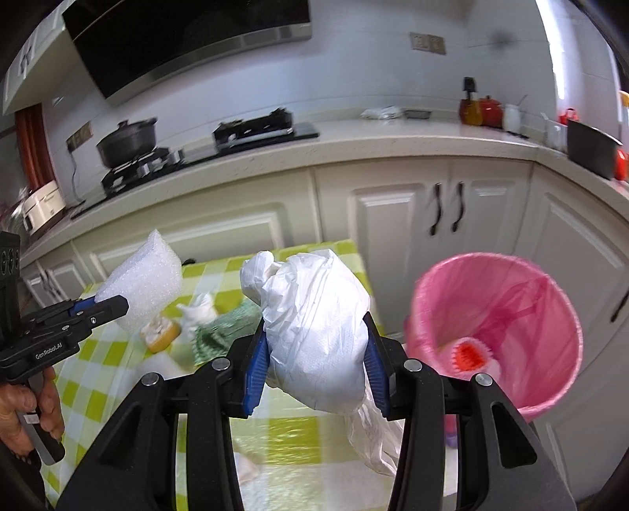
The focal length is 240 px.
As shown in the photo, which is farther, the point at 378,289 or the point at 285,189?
the point at 378,289

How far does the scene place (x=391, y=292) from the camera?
635 millimetres

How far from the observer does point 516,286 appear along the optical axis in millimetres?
266

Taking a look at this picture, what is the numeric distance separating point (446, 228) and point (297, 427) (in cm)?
52.8

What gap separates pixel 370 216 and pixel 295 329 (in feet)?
1.454

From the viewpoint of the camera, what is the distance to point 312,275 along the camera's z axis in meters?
0.103

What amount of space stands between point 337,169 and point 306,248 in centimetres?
16.8

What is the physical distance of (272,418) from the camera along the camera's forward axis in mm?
223

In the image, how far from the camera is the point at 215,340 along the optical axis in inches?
11.25

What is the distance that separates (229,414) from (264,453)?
201 mm

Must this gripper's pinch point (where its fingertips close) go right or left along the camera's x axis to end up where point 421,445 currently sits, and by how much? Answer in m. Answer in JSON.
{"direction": "right", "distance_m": 0.024}

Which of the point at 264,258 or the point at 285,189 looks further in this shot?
the point at 285,189

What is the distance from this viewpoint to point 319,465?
175 millimetres

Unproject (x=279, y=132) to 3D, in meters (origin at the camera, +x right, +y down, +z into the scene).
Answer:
(-0.091, -0.321, 0.548)

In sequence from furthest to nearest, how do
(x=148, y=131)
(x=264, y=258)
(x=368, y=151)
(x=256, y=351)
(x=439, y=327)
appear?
(x=148, y=131) > (x=368, y=151) > (x=439, y=327) > (x=264, y=258) > (x=256, y=351)

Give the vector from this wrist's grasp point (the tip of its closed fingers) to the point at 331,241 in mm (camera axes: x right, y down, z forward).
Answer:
(33, -76, 399)

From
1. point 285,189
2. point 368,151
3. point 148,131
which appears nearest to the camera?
point 368,151

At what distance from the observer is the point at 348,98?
81.1 cm

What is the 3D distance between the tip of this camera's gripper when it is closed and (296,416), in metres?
0.167

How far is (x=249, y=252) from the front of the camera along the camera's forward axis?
1.726 feet

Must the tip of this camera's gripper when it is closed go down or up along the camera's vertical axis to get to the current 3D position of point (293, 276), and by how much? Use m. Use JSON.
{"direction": "up", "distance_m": 0.029}

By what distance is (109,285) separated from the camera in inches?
6.25

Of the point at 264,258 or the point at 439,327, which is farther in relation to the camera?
the point at 439,327

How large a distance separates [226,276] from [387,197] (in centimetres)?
36.3

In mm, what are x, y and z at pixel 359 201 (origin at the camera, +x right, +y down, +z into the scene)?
(89, -120, 480)

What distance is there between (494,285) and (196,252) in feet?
1.959

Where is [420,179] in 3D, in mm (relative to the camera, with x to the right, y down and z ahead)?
(217, -168, 454)
